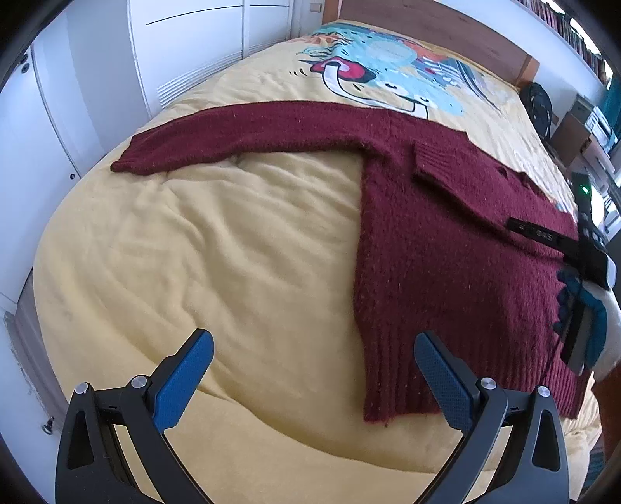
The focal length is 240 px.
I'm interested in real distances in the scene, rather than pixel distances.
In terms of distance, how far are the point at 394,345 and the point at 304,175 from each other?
197 millimetres

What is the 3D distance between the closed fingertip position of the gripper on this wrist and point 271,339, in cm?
6.7

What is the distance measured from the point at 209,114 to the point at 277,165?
17.9 centimetres

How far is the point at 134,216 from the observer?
223 millimetres

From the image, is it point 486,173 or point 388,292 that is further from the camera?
point 486,173

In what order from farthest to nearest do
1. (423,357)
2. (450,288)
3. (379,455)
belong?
(450,288), (379,455), (423,357)

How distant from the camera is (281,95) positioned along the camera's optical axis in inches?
14.48

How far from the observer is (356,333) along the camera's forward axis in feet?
0.613

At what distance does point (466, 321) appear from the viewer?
0.189 meters

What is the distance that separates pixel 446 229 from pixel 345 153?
0.499 ft

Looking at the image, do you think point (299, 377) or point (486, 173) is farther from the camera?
point (486, 173)

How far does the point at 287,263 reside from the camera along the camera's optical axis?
8.26 inches

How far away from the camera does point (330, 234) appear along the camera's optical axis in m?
0.224

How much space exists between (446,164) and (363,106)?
0.651 ft

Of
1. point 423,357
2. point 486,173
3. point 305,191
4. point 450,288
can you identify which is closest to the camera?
point 423,357

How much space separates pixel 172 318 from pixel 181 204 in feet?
0.428

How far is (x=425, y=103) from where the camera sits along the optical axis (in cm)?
42.7

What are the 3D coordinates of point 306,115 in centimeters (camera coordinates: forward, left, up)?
(30.4, 0.8, 21.3)

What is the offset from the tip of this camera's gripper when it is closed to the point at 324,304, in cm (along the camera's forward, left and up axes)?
(6.5, -1.1, -0.2)

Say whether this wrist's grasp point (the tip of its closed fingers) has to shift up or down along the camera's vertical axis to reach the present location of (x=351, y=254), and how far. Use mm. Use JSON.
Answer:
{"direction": "up", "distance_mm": 40}

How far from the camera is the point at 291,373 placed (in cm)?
17.1

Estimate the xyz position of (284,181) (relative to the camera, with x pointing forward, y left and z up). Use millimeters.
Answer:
(250, 31, 87)

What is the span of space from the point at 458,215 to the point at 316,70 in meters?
0.510

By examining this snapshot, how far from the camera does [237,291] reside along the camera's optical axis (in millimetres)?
197

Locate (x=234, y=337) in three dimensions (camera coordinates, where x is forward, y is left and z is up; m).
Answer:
(0.180, 0.064, -0.063)

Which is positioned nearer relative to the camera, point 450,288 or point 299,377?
point 299,377

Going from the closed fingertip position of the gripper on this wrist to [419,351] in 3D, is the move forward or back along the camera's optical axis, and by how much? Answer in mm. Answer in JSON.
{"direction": "back", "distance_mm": 33}
